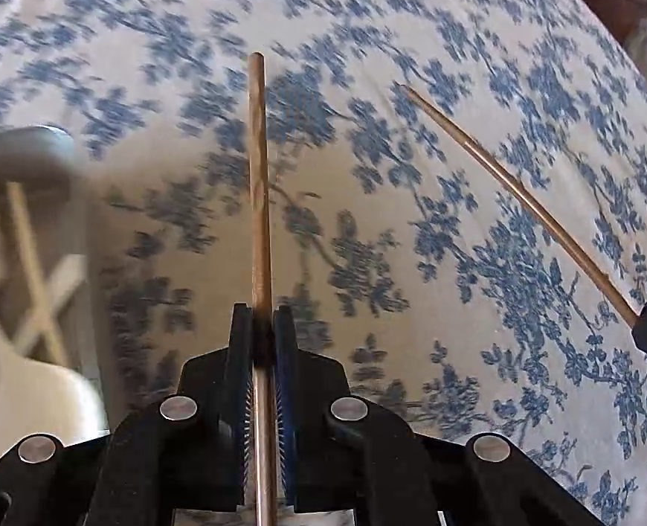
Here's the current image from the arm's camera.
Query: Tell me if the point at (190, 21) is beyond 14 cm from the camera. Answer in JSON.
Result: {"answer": true}
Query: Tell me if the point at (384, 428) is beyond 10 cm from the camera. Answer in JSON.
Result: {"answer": false}
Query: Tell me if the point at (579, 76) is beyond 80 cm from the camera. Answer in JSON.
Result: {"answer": false}
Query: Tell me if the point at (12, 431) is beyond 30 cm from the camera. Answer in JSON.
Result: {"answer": false}
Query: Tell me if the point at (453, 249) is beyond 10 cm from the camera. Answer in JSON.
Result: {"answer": true}
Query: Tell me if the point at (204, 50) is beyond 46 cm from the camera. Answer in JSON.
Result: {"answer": false}
